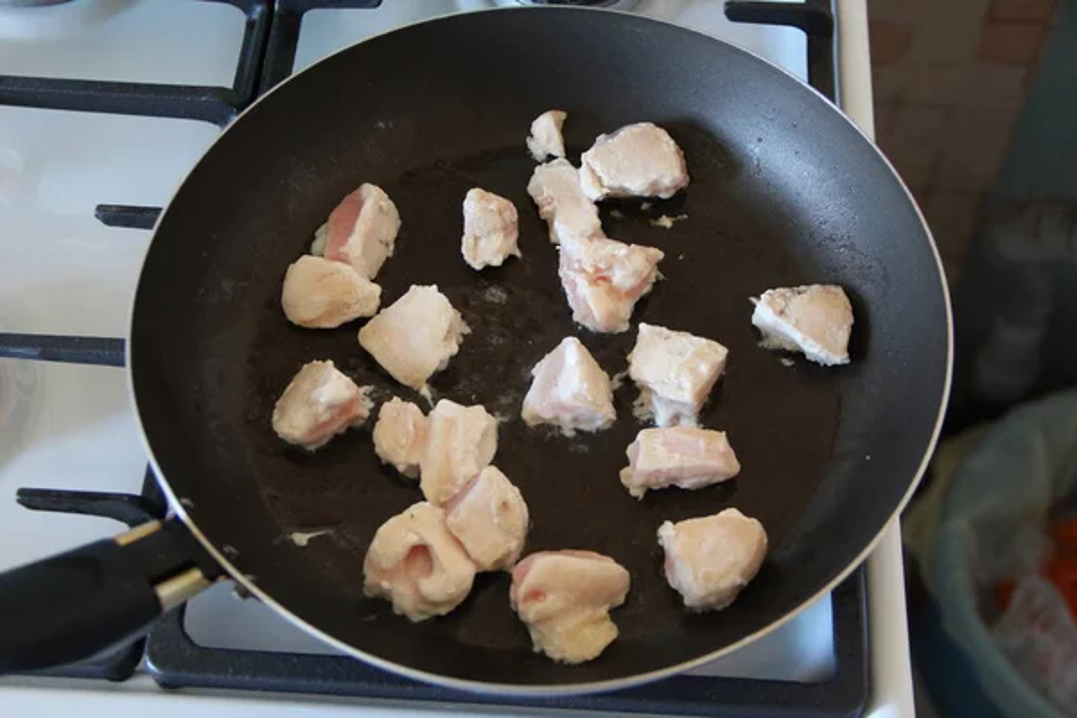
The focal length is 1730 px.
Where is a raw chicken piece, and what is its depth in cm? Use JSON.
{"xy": [417, 564], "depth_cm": 54.9}
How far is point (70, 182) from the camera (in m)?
0.644
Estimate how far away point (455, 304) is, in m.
0.627
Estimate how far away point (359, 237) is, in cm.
62.0
